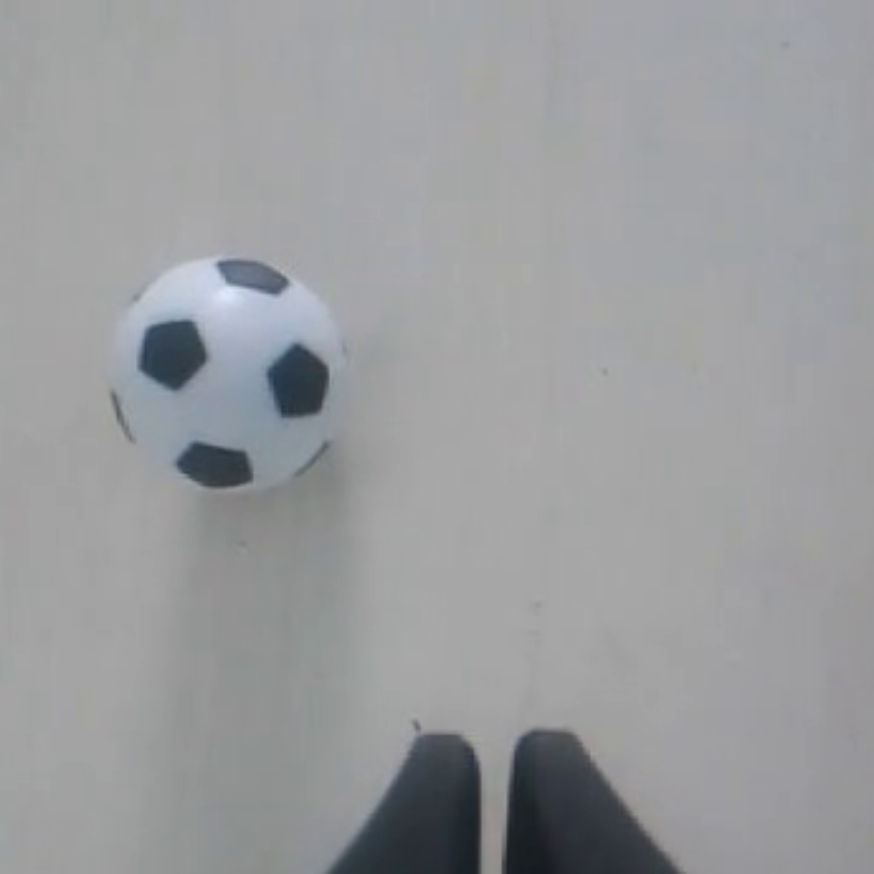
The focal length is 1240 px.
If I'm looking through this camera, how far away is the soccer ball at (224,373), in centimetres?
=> 17 cm
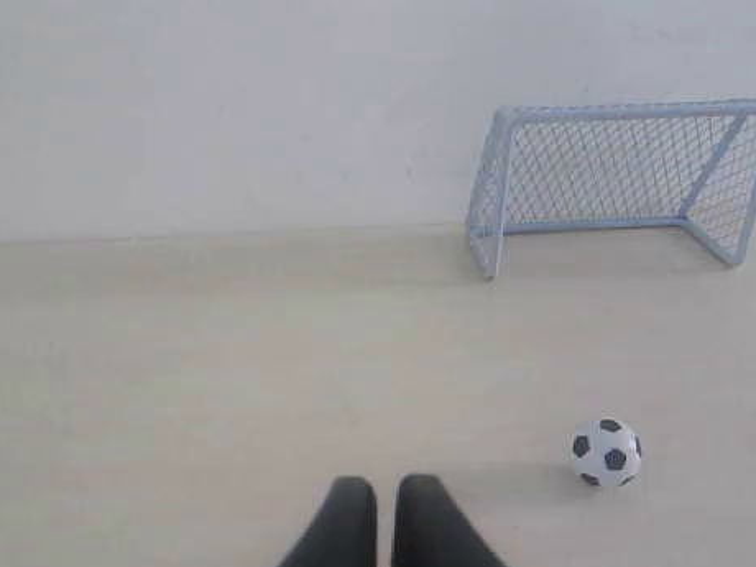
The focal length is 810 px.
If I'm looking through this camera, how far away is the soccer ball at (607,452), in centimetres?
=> 39 cm
